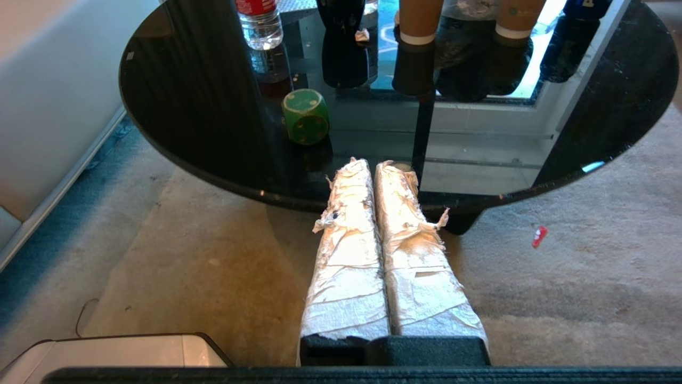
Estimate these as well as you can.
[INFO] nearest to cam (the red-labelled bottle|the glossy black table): The glossy black table
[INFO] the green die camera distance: 39.9 cm
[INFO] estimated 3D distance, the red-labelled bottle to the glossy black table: 53.1 cm
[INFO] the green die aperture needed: 5.4 cm
